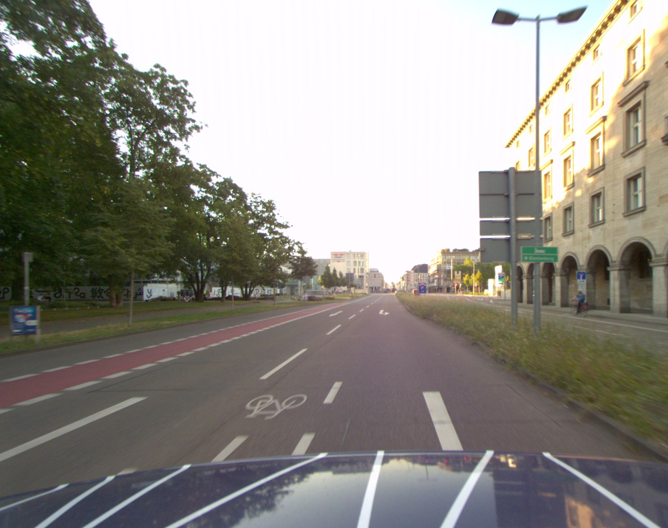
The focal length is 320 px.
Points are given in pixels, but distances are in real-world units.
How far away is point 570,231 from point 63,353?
31398 mm

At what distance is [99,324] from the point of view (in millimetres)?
18611

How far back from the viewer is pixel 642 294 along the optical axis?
2043cm

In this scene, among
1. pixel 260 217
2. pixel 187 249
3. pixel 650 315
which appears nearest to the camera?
pixel 650 315

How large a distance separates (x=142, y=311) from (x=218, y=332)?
41.4 feet

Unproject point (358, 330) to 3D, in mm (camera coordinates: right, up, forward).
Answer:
(1139, -2792, 13334)

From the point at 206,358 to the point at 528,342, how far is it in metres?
8.19

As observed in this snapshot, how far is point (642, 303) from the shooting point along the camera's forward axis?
20372 mm

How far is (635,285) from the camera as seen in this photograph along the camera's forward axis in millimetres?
21117

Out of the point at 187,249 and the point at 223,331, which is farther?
the point at 187,249

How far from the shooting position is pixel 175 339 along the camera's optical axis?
13.1 m

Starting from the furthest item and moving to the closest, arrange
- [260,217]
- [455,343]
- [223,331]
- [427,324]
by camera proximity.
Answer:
1. [260,217]
2. [223,331]
3. [427,324]
4. [455,343]

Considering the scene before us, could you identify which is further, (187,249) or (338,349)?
(187,249)

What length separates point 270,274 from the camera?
113 ft

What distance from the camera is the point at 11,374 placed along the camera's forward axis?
331 inches

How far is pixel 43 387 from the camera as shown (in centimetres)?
702

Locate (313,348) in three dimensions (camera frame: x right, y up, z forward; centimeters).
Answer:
(-54, -252, 967)

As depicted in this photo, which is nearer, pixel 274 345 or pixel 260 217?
pixel 274 345

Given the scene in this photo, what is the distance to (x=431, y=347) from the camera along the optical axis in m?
8.66

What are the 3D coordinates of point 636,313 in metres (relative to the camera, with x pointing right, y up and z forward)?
(19.47, -3.15, 17.83)

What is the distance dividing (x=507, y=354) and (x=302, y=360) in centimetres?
478

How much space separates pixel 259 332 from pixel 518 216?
10888 millimetres

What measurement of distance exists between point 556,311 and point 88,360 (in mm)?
28041
